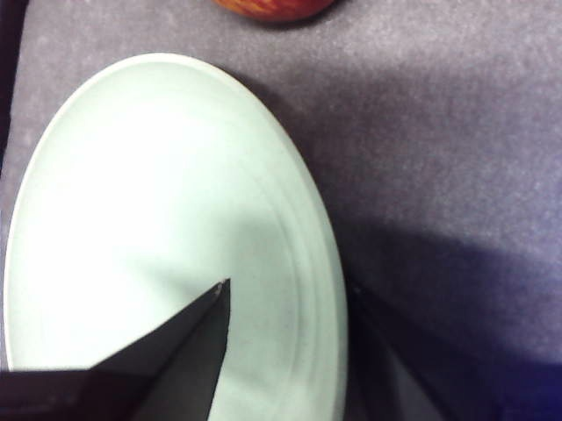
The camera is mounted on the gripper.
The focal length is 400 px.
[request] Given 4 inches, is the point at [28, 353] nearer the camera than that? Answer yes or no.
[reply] No.
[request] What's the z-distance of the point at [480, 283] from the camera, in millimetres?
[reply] Around 116 millimetres.
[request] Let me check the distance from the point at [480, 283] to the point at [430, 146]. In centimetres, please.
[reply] Around 4.4 centimetres.
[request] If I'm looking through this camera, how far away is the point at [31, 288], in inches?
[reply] Around 8.5 inches.
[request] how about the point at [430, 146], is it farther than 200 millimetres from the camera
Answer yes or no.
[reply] No.
